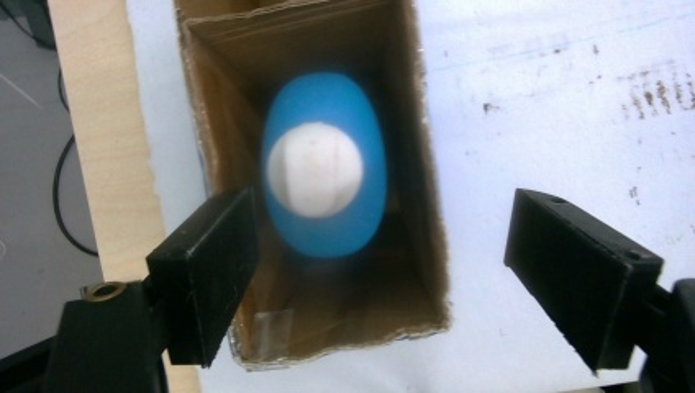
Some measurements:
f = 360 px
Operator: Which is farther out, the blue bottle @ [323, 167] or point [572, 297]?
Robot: the blue bottle @ [323, 167]
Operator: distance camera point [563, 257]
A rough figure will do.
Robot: 8 centimetres
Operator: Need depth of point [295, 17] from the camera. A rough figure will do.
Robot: 16 centimetres
